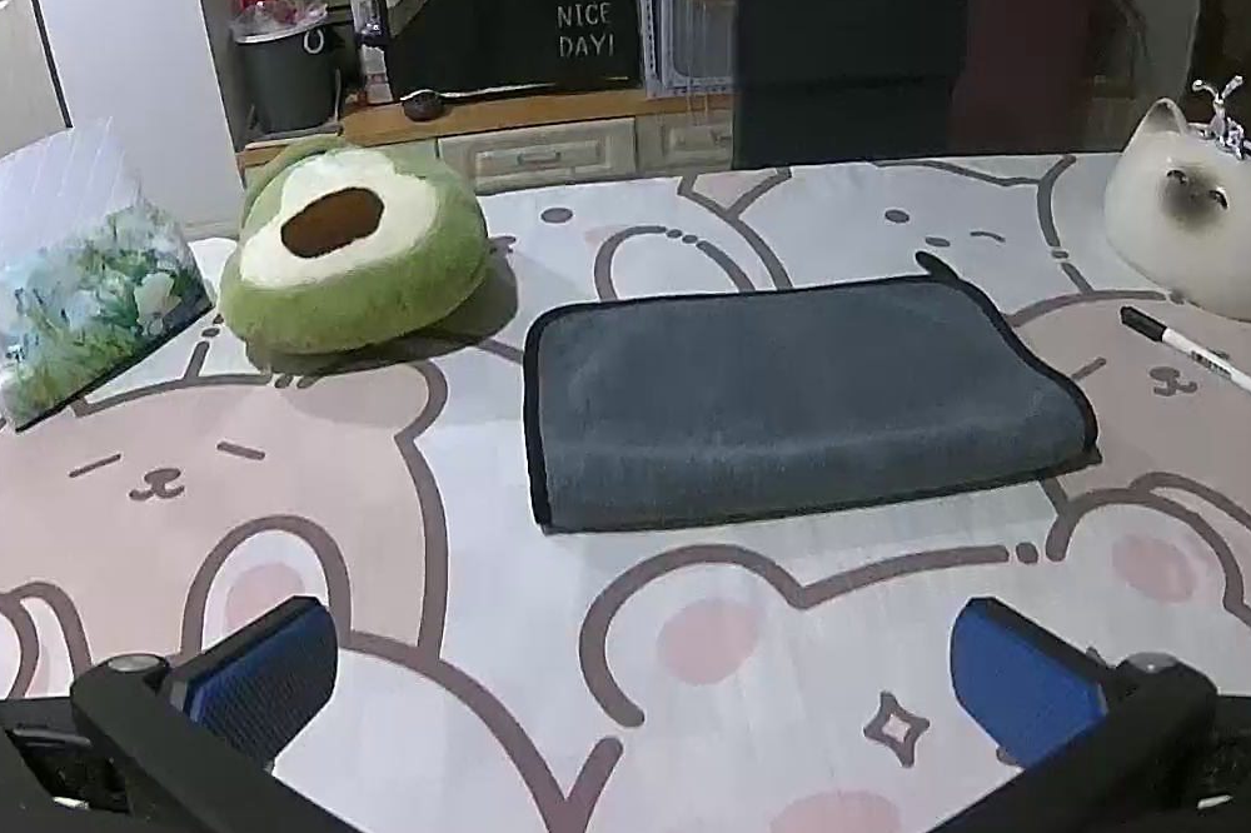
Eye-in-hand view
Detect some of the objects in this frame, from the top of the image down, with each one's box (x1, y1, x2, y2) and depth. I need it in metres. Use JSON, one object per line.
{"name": "black trash can", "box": [234, 19, 338, 135], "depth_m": 2.052}
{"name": "green avocado plush", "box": [218, 136, 489, 355], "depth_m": 0.521}
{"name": "gray cloth", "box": [524, 261, 1096, 530], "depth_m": 0.492}

